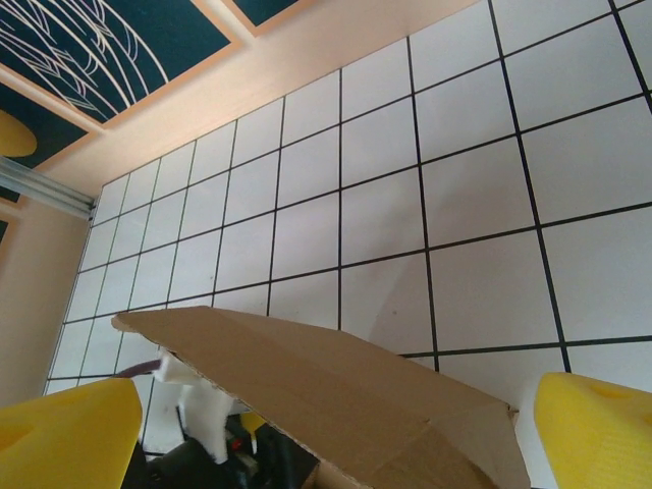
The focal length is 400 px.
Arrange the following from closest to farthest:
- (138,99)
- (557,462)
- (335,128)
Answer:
(557,462), (335,128), (138,99)

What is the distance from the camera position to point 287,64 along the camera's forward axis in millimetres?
558

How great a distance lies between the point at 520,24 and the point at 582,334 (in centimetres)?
32.9

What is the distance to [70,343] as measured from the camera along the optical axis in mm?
709

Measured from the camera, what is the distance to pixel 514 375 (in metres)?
0.315

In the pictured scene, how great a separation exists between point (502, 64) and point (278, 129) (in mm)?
309

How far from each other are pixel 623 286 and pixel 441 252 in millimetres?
145

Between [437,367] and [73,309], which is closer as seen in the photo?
[437,367]

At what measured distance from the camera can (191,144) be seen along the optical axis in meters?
0.717

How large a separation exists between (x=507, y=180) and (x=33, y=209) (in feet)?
2.970

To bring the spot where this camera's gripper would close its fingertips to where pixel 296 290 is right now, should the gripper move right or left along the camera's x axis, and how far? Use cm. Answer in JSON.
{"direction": "left", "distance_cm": 3.5}

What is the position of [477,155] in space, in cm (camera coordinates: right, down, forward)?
(15.1, -9.3, 40.0)

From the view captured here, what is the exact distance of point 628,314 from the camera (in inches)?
11.40

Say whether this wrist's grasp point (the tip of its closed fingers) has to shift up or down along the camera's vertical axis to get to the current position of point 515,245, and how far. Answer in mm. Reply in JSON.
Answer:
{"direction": "up", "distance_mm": 38}

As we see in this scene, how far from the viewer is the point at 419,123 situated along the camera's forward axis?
0.454 metres

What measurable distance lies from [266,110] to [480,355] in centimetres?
47.5

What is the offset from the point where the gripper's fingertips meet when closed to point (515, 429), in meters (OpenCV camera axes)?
(0.142, 0.103, 0.209)

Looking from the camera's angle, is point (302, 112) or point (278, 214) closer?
point (278, 214)

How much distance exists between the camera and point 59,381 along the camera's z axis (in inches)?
26.99

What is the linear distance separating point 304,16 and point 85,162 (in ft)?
1.804

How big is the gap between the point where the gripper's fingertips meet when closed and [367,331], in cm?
31.3

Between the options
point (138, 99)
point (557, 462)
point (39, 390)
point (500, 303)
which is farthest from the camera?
point (39, 390)

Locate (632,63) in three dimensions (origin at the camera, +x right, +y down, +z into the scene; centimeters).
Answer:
(26.8, -16.2, 34.9)

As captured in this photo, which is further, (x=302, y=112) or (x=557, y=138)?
(x=302, y=112)

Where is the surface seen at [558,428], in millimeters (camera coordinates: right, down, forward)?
(49, 37, 83)

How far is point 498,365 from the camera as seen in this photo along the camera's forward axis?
0.325 meters

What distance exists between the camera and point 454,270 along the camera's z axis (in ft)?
1.223
